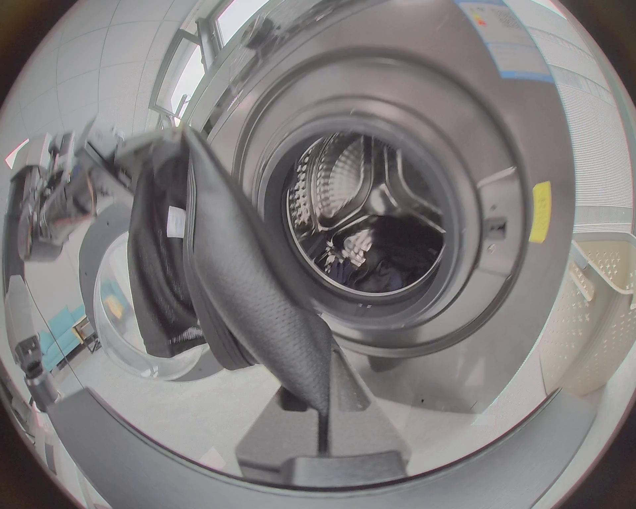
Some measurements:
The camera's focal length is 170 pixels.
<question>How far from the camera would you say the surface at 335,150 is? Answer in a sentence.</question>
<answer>In camera coordinates, the surface at 335,150 has a depth of 0.465 metres.</answer>
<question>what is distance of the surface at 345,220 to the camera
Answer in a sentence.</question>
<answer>The surface at 345,220 is at a depth of 0.534 metres.</answer>
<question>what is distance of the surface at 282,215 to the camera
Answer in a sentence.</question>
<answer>The surface at 282,215 has a depth from the camera of 0.344 metres.</answer>
